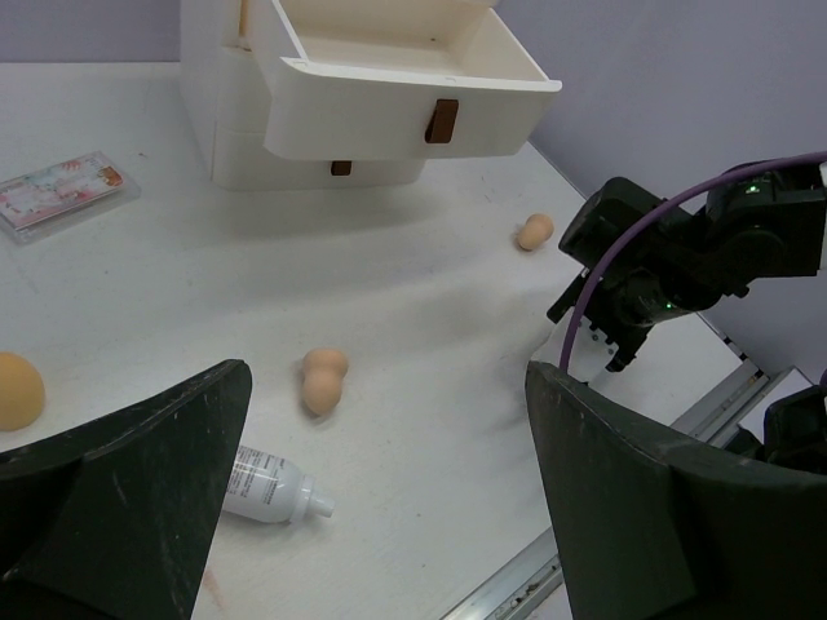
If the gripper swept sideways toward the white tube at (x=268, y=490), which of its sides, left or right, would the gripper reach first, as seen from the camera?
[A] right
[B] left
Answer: A
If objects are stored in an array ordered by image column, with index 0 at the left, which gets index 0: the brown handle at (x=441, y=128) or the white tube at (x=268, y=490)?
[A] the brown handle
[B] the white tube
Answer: B
